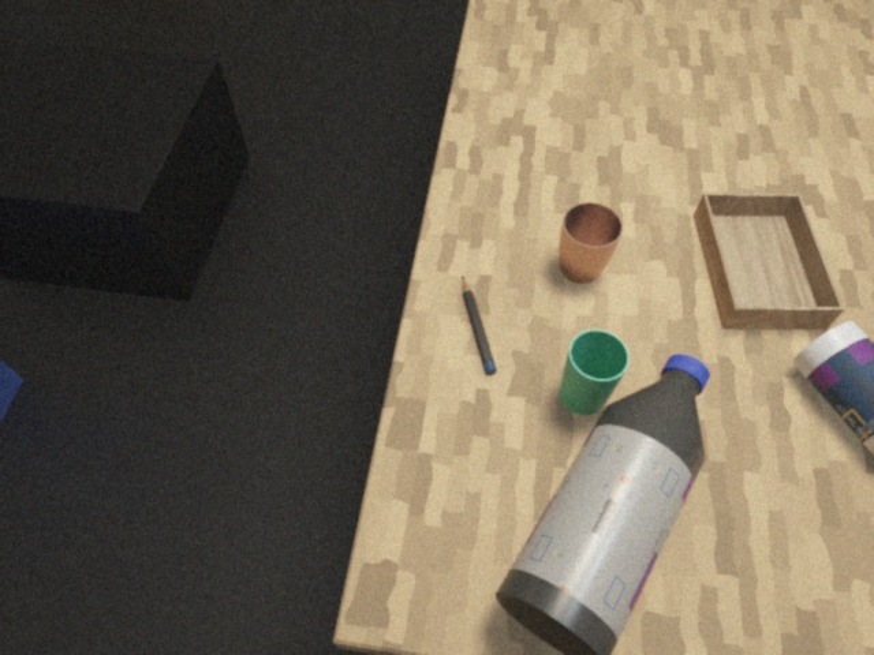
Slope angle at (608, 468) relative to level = 25°
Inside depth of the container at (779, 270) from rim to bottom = 2.6 cm
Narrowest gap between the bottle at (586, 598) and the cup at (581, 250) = 9.3 cm
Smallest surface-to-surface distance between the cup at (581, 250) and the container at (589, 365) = 7.6 cm
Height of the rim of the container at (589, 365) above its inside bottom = 5.7 cm
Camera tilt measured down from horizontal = 58°
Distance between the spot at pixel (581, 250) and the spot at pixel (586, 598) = 25.4 cm
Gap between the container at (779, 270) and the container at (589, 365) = 11.1 cm
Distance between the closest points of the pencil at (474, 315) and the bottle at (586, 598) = 8.5 cm
